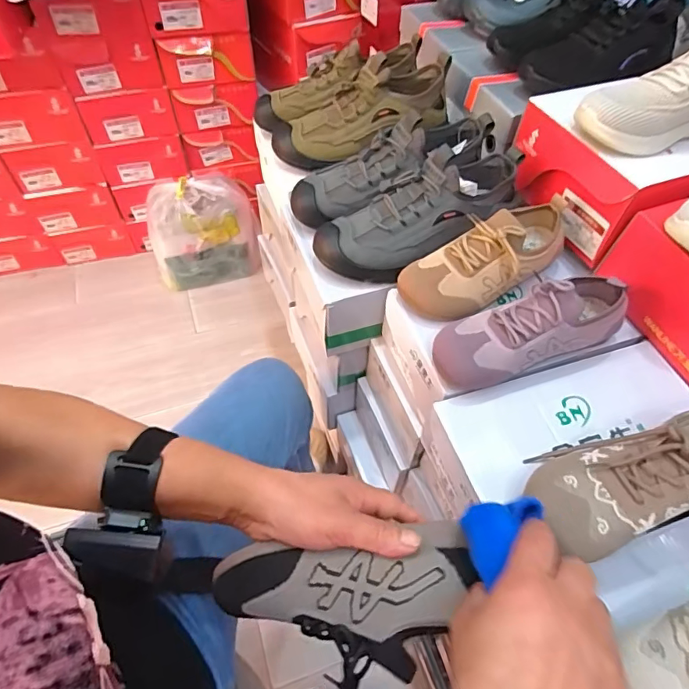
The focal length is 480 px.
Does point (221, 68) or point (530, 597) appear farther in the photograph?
point (221, 68)

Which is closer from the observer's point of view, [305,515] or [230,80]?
[305,515]

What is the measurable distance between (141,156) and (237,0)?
0.44 m

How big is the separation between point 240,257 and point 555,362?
981 mm

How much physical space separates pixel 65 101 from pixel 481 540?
1251 mm

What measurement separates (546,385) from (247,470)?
0.34 m

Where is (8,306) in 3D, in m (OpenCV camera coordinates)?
(-0.910, -0.103, 1.286)

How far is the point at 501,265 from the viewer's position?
54.3 centimetres

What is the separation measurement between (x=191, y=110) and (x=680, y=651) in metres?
1.30

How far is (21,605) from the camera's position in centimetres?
19.5

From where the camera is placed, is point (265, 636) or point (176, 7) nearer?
point (265, 636)

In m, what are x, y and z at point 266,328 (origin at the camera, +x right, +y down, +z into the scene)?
(-0.205, -0.042, 1.253)

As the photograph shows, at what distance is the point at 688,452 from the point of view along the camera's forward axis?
371mm

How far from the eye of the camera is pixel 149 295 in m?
1.32

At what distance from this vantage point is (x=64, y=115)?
1.10 m

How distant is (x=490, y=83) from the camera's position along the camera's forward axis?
2.281ft

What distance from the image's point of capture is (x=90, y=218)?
1.29 m

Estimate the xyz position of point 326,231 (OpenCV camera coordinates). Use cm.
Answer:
(-2.3, -14.0, 58.8)

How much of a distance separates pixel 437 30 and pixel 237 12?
0.46 m

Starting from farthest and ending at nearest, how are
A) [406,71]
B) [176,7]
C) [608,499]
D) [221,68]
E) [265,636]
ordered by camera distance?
[221,68] > [176,7] > [265,636] > [406,71] > [608,499]

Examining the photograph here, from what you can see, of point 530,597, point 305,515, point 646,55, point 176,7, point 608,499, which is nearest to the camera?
point 530,597

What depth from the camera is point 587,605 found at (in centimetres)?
26.8

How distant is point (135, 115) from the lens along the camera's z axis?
1.14m
